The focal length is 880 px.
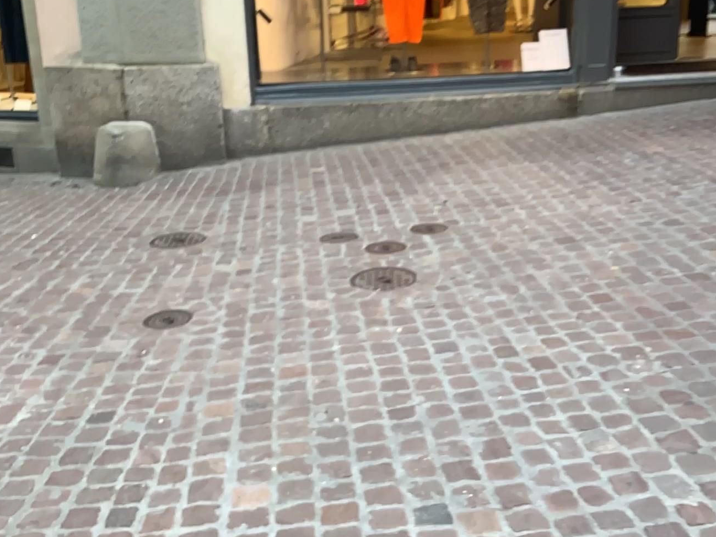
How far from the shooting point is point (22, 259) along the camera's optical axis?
4616 millimetres

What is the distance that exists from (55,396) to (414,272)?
1608 mm

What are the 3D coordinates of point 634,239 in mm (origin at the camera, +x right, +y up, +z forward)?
(1255, 135, 4020)

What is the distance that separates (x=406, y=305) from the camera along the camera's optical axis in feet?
11.6

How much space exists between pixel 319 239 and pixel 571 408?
2.11m

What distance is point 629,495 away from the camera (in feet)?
7.21

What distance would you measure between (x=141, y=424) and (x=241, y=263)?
156 centimetres

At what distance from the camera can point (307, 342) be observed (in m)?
3.27

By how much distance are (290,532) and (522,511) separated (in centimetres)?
56

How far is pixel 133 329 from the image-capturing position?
353 cm

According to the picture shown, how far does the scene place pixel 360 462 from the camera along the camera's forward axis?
8.01 ft

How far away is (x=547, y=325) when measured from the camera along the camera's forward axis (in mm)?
3212

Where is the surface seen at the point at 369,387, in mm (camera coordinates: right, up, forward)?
(37, -384, 2867)

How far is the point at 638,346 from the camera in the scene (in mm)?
2977

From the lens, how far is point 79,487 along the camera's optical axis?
2430 millimetres

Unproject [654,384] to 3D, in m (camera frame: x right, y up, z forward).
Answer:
(0.91, -0.35, 2.72)
